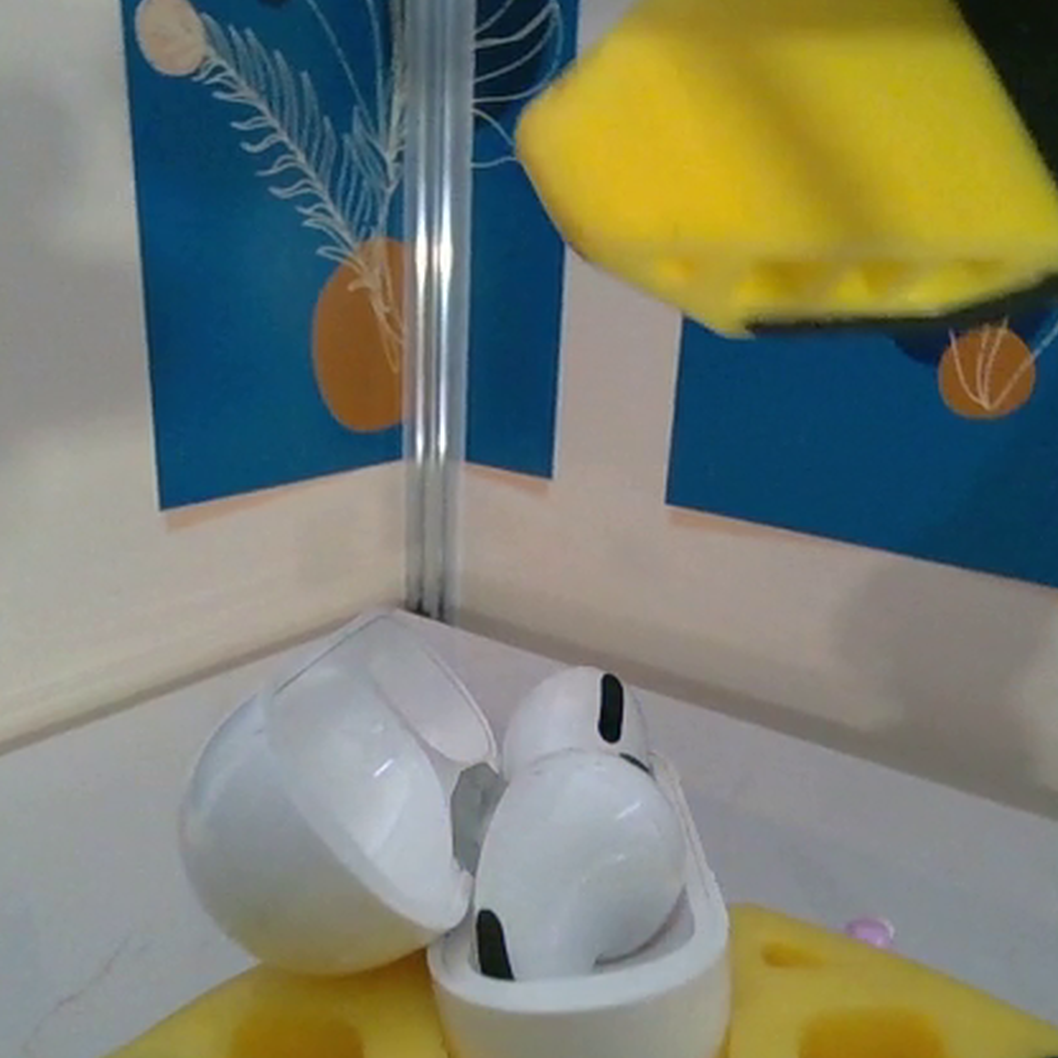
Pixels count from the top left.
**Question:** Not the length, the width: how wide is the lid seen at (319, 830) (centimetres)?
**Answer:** 2.0 centimetres.

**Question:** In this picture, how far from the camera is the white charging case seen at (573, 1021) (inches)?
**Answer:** 2.4 inches.

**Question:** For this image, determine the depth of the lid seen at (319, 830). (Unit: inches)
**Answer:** 2.4 inches.

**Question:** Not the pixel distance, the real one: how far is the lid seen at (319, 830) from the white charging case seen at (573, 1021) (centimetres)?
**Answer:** 1.9 centimetres.

